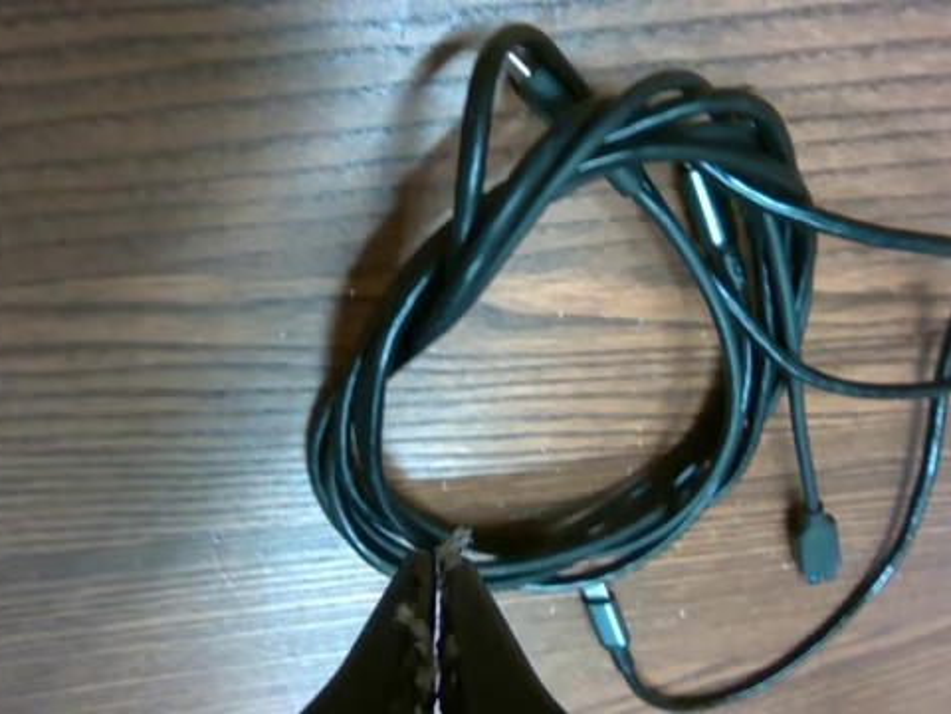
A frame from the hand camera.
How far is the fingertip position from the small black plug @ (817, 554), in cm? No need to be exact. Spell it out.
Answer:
nineteen centimetres
